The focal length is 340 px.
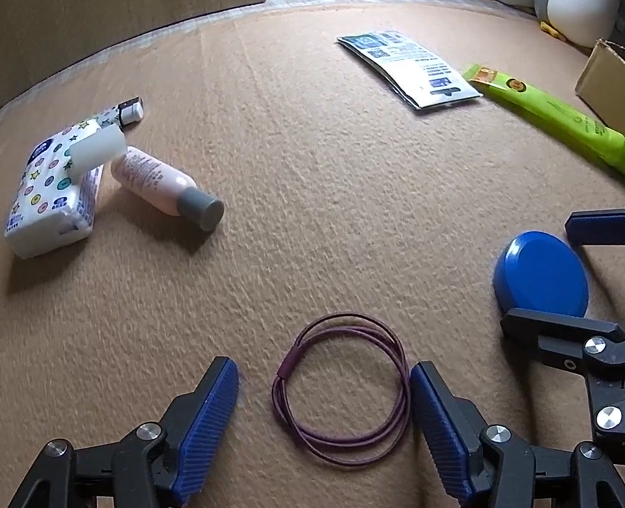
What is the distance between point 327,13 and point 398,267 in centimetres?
27.6

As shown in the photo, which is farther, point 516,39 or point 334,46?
point 516,39

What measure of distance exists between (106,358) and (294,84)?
192 millimetres

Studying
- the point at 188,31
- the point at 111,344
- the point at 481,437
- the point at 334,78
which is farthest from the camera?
the point at 188,31

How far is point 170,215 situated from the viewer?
0.512ft

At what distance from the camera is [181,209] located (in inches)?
5.57

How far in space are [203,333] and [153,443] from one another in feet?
0.21

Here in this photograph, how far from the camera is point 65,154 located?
145 millimetres

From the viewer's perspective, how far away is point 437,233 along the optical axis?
0.15 metres

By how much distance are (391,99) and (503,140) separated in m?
0.08

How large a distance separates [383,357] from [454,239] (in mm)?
65

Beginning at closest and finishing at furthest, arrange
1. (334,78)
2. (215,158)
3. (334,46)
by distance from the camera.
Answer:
(215,158) < (334,78) < (334,46)

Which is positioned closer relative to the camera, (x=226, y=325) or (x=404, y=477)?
(x=404, y=477)

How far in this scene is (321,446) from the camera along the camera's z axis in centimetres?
10.8

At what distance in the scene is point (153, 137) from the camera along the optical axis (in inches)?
7.31

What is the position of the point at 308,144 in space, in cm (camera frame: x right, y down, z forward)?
(-0.2, -5.9, 17.7)

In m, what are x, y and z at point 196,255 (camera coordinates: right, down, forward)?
(-0.051, 0.000, 0.145)

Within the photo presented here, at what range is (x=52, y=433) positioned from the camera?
104mm

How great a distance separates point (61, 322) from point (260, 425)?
10.9cm

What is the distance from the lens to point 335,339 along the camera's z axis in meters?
0.13

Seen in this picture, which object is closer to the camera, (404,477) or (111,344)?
(404,477)

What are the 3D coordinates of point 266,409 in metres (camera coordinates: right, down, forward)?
(-0.017, 0.056, 0.114)

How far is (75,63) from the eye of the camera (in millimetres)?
270
